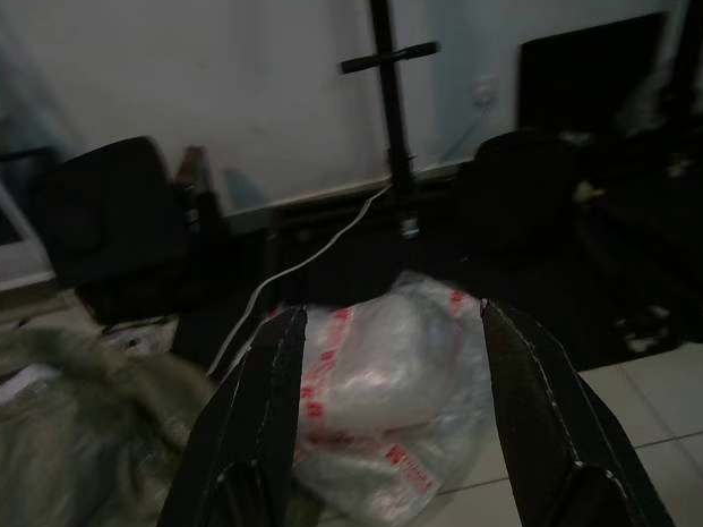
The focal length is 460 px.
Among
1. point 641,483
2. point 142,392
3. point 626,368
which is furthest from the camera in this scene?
point 626,368

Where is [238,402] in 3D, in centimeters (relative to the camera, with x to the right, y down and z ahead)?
(-1.9, 2.3, 7.6)

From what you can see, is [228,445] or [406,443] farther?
[406,443]

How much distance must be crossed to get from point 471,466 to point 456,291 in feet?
1.371

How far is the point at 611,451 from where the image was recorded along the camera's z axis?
67 mm

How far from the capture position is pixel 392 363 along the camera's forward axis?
76.8cm

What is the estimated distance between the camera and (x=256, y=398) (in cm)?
7.6

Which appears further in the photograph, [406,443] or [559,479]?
[406,443]

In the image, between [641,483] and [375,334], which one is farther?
[375,334]

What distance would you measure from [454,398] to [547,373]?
2.777 ft

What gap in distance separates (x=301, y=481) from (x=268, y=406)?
2.782 ft

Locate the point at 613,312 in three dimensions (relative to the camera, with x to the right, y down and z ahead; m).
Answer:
(0.599, 0.112, 1.035)

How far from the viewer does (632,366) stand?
945 mm

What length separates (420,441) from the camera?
32.80 inches

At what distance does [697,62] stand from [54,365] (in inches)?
63.99

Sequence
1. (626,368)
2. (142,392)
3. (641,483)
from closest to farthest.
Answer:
(641,483) → (142,392) → (626,368)

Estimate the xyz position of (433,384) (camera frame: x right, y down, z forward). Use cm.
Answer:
(14.2, 21.1, 79.6)

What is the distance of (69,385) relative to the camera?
62.4cm

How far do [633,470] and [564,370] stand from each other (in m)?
0.019

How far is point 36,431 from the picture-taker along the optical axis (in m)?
0.583

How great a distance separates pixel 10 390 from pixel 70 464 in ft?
0.461

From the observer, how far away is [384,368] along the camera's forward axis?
2.506 feet

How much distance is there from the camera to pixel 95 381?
2.173 ft
